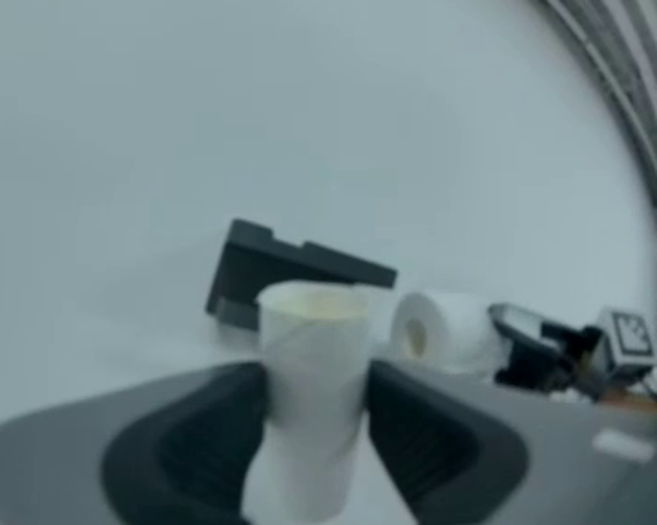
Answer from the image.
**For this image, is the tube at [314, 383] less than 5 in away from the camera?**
Yes.

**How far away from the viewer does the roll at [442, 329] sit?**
10.3 in from the camera.

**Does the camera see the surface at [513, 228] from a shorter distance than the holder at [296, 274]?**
No.

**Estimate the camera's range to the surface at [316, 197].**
13.1 in or so.

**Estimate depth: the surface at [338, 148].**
Its depth is about 13.6 in.

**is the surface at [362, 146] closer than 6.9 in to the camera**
No.

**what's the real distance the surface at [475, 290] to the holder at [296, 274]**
Around 12.7 in.

